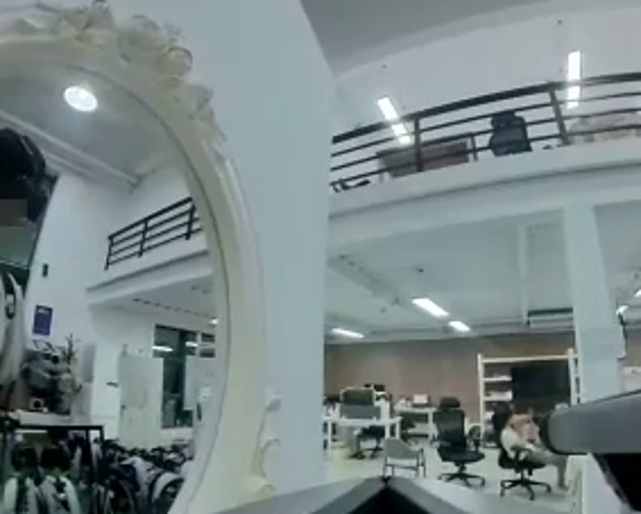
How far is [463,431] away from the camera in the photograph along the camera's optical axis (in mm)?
3977

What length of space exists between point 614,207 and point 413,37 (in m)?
3.051

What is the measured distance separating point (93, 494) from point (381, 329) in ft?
14.361

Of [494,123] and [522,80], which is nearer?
[494,123]

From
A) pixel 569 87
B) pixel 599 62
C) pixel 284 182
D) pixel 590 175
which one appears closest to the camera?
pixel 284 182

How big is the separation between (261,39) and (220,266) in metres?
0.453

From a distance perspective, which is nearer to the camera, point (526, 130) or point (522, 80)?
point (526, 130)

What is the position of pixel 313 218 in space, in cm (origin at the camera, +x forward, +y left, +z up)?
(77.3, 1.6, 8.6)

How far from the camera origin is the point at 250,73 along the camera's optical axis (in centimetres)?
58.1

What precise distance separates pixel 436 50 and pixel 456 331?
418.1 centimetres

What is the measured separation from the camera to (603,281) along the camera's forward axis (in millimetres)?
1799

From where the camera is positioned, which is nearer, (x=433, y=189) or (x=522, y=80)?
(x=433, y=189)

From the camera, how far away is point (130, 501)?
7.595 feet

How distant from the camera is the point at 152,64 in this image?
0.394m

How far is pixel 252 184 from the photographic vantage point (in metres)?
0.546

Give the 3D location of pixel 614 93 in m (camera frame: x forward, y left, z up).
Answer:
(2.356, -2.619, 1.632)

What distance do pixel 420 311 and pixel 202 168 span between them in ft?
15.526

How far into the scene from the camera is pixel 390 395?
5.284 m

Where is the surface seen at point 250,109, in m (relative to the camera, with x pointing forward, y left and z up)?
(0.565, 0.120, 0.245)

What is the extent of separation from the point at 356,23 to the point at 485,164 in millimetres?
2613

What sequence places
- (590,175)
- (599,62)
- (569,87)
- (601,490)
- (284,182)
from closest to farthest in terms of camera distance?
(284,182)
(601,490)
(590,175)
(569,87)
(599,62)

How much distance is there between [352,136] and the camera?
3646 millimetres

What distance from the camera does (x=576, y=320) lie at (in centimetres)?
183.9
